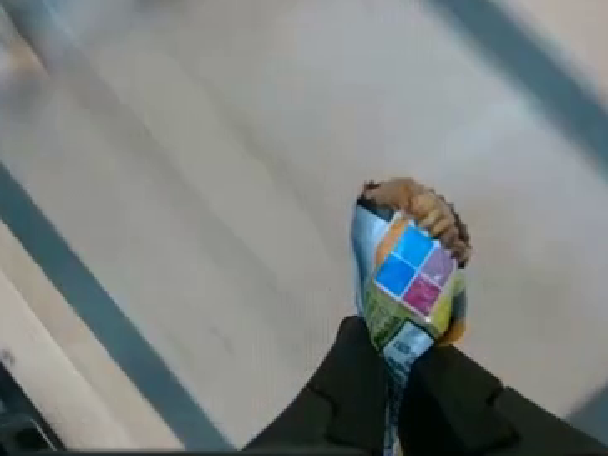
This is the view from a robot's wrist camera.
I'd like the distance from the camera to point <276, 323>.

About 301 mm

If you measured straight from point <344, 206> to point <7, 32> with a ruler, what would you get?

About 235 mm

Determine the distance from point <550, 167> to point <202, 86>.

About 191 mm

What distance is point <344, 206> from the camera at?

About 287 mm

I want the one farther from the camera, point <202, 86> or point <550, 167>.

Point <202, 86>

